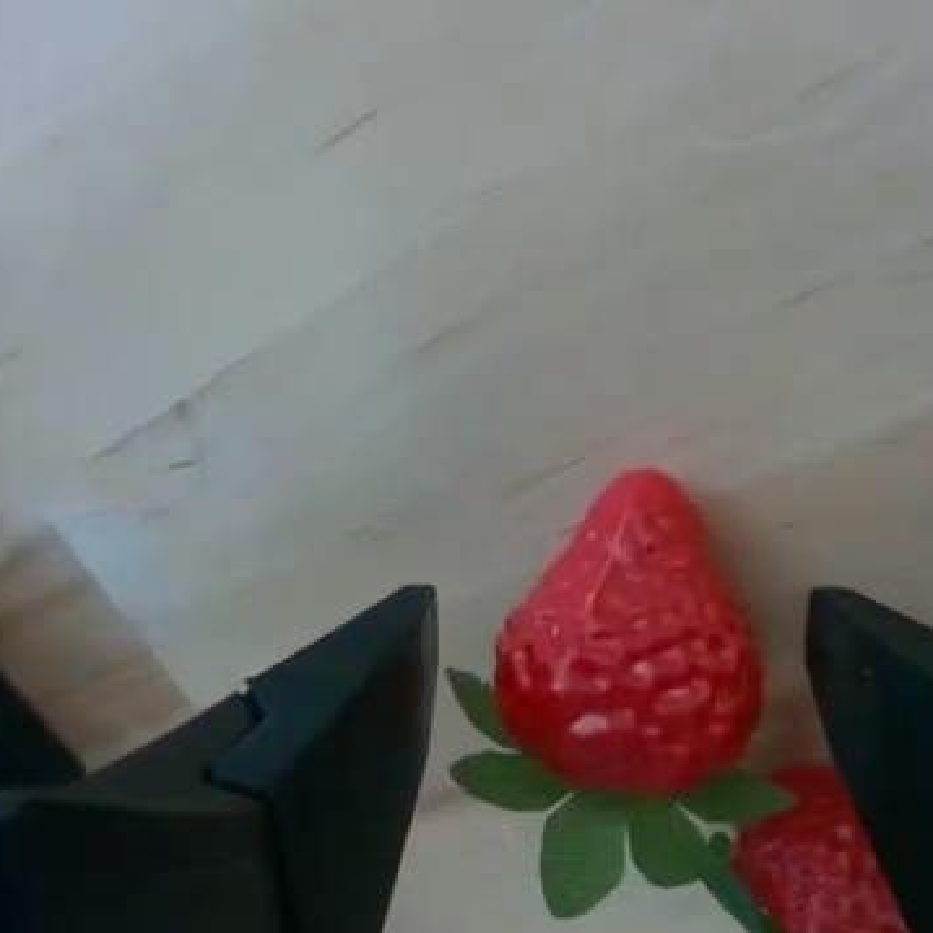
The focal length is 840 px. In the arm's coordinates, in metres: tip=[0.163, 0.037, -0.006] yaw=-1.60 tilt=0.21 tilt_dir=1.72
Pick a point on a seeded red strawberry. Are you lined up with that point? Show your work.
Seeded red strawberry: pixel (627, 645)
Where the gripper would land: (628, 626)
Offset right in the image ≈ 0.001 m
Offset up in the image ≈ 0.007 m, ignoring height (the point only appears below the landing spot because of the viewpoint)
Image right, in the arm's axes = (cos(yaw), sin(yaw)) = (cos(-1.60), sin(-1.60)) = (-0.029, -1.000)
Image up, in the arm's axes = (-sin(yaw), cos(yaw)) = (1.000, -0.029)
Move = offset right * image right + offset up * image up = 0.001 * (-0.029, -1.000) + 0.007 * (1.000, -0.029) = (0.007, -0.001) m
New position = tip + move = (0.163, 0.037) + (0.007, -0.001) = (0.170, 0.036) m
Length of the move = sqrt(0.007^2 + (-0.001)^2) = 0.007 m
Lined up (within 0.02 m)? 0.007 < 0.02, so yes
